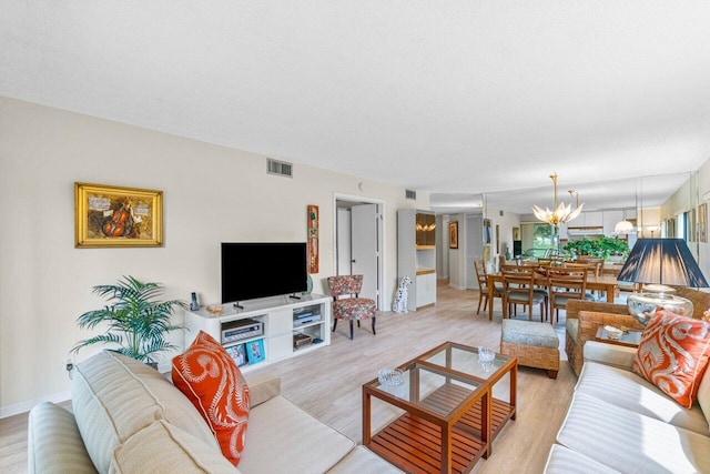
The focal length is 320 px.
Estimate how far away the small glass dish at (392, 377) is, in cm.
202.1
